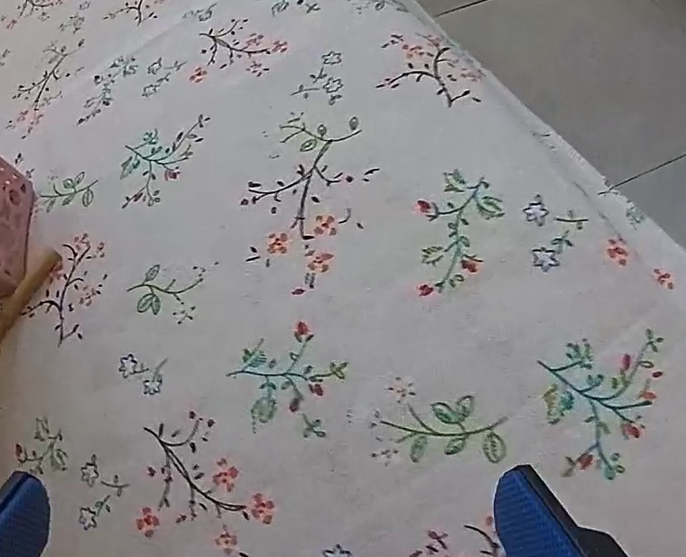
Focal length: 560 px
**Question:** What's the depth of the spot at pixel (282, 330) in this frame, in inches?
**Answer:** It's 8.0 inches away.

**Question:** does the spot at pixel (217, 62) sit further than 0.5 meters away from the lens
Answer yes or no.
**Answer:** no

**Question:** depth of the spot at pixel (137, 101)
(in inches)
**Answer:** 10.9 inches.

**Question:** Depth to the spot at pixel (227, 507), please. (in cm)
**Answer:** Depth: 18.1 centimeters.

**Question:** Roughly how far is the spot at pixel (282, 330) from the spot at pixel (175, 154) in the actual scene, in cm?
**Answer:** ~10.8 centimeters

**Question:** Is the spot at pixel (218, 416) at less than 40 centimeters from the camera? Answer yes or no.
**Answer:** yes

